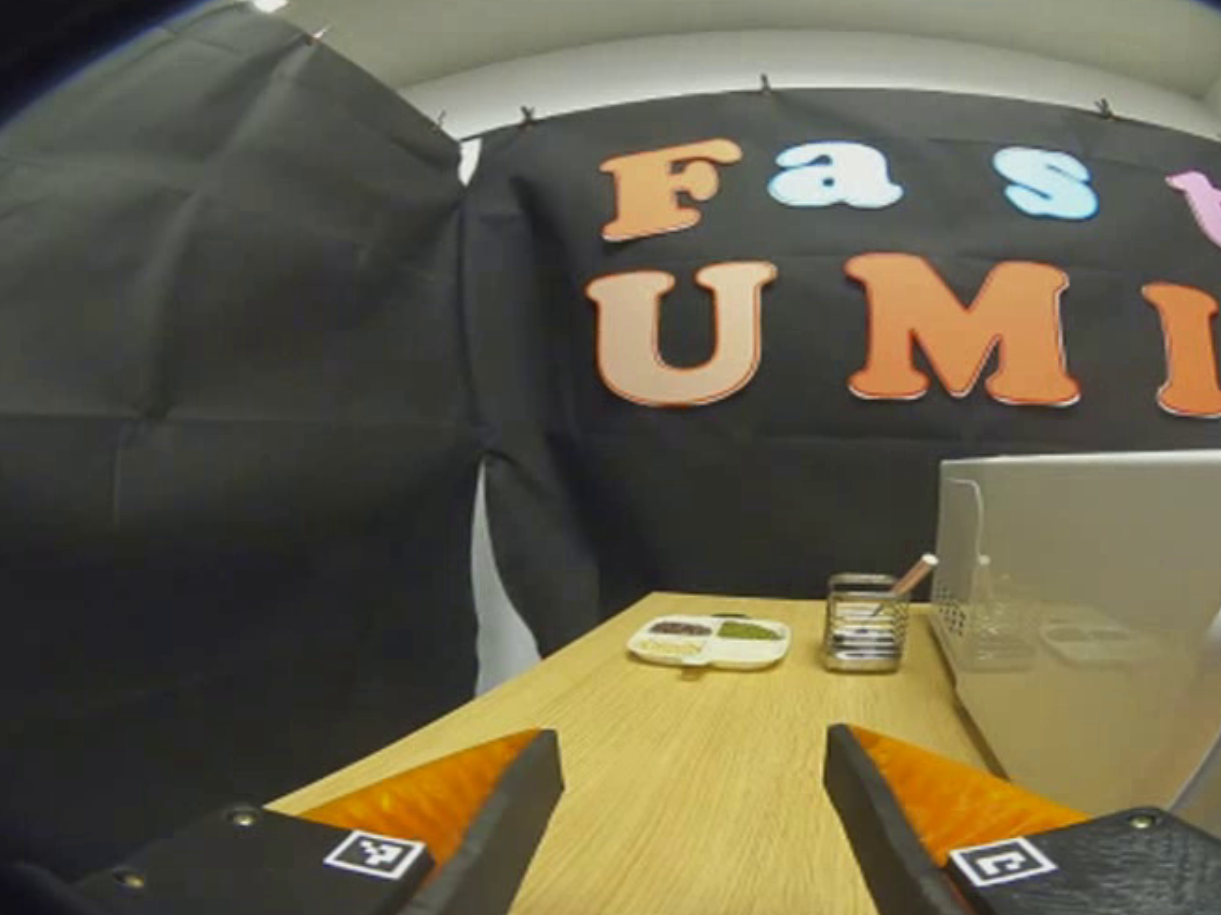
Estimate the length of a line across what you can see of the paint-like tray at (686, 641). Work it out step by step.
Real span: about 17.1 cm
Edges: (632, 638), (788, 645)
Span in the image = sqrt((788 - 632)^2 + (645 - 638)^2) = 156 px
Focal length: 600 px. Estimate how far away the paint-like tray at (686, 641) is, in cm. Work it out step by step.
Distance from the camera = focal length * real span / span in the image = 600 * 17.1 / 156 = 65.8 cm
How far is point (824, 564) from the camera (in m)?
0.94
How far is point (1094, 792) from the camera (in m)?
0.18
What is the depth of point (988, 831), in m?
0.09
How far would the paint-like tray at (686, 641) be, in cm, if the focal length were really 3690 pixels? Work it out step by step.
Distance from the camera = focal length * real span / span in the image = 3690 * 17.1 / 156 = 404.5 cm
